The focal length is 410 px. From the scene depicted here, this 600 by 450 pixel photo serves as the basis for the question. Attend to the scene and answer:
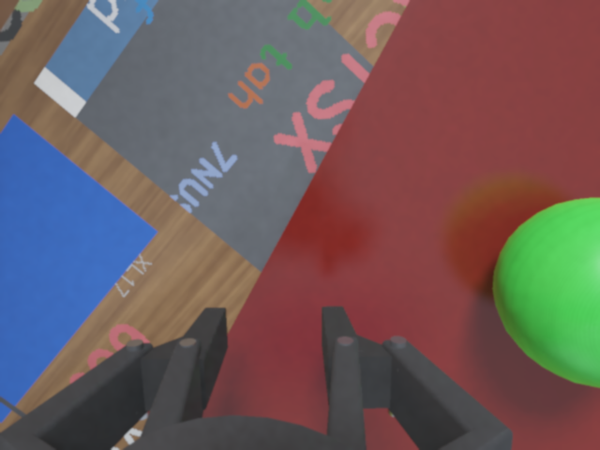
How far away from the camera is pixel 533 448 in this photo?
0.204 m

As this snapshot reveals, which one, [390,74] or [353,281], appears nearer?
[390,74]

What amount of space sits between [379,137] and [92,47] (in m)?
0.124

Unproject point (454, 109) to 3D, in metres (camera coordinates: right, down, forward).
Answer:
(0.063, -0.047, 0.169)

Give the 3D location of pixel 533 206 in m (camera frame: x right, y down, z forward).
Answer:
(0.100, -0.008, 0.177)

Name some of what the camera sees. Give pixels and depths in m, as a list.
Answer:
- ball [555, 289]: 0.130 m

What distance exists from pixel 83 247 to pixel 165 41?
0.099 meters

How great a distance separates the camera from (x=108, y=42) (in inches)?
6.70

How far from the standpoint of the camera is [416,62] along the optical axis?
16.6 centimetres

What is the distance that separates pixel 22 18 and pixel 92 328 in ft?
0.455

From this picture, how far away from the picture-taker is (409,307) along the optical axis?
0.190 metres

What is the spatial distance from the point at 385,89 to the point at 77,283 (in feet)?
0.540

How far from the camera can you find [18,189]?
18.6 centimetres

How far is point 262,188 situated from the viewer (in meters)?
0.181

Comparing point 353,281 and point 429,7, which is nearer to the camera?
point 429,7

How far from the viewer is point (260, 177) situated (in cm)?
18.0

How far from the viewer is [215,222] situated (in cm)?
18.6
